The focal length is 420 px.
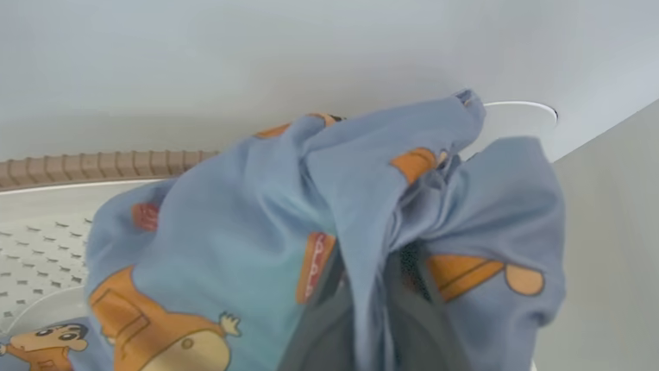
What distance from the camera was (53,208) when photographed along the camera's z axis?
8.13 inches

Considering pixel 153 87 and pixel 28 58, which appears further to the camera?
pixel 153 87

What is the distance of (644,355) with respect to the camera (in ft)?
1.041

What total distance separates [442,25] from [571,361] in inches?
11.38

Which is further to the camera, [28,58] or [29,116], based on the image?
[29,116]

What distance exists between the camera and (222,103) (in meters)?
0.196

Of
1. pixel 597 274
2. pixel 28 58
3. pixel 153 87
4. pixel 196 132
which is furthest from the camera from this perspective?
pixel 597 274

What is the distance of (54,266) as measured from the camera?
252mm

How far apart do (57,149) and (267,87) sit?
0.110 metres

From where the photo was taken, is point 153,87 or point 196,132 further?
point 196,132

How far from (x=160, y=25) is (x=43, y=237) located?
143 millimetres

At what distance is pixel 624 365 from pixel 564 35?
0.943 ft

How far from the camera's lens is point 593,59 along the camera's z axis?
18.9 cm

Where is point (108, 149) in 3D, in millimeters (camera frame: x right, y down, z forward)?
(-108, -18, 224)

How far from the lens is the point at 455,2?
0.142 meters

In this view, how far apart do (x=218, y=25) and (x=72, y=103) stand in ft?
0.253

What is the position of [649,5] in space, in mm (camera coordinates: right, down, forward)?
(127, -72, 150)

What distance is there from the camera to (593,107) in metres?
0.250

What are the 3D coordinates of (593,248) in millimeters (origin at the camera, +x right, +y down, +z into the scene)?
(226, 56, 341)

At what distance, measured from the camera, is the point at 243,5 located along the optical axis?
13.7 cm

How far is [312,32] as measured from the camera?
0.154 meters

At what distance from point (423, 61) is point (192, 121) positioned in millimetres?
110

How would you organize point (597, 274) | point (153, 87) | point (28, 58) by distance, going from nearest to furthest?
point (28, 58)
point (153, 87)
point (597, 274)
